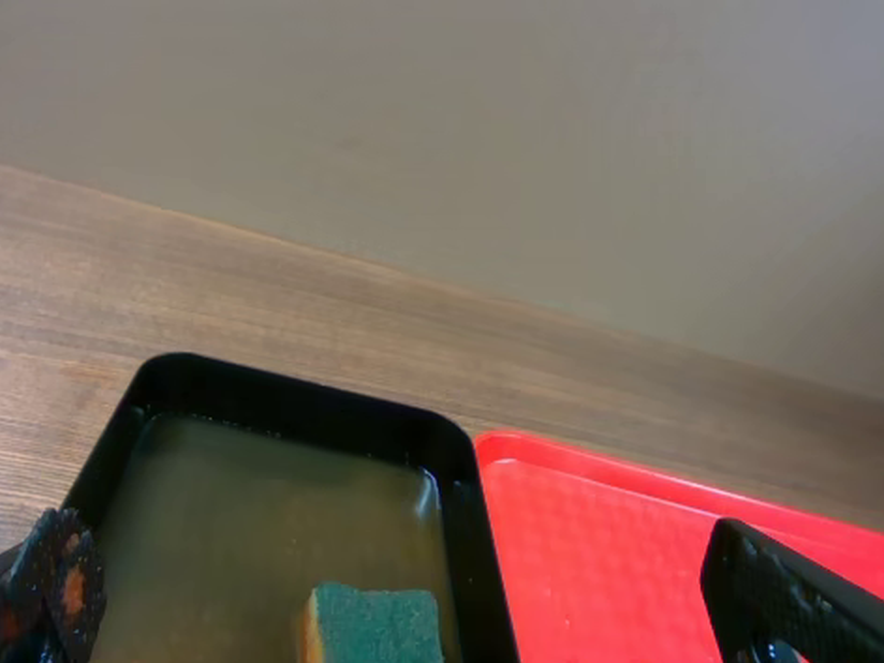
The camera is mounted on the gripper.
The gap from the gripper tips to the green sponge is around 6.5 inches.
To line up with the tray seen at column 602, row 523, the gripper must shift right.
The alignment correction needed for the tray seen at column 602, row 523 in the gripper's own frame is 5.0 inches to the right and 8.0 inches down.
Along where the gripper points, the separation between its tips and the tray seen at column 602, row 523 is 8.9 inches.
